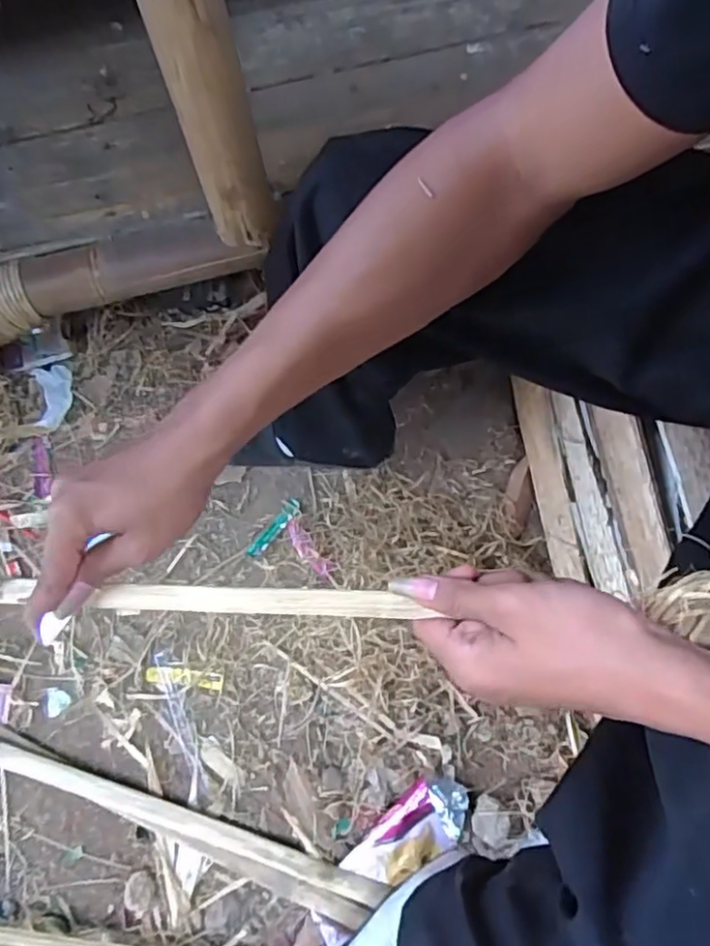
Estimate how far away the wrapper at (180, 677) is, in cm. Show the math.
Opposite edges: (145, 676), (223, 680)
Physical size ≈ 9.5 cm
Size in the image = √((223 − 145)² + (680 − 676)²) = 78 px
Focal length ≈ 640 px
Distance = focal length × physical size ÷ size in the image = 640 × 9.5 ÷ 78 = 77.9 cm
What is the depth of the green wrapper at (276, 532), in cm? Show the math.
Opposite edges: (298, 502), (249, 556)
Physical size ≈ 9.4 cm
Size in the image = √((298 − 249)² + (556 − 502)²) = 73 px
Distance = focal length × physical size ÷ size in the image = 640 × 9.4 ÷ 73 = 82.4 cm
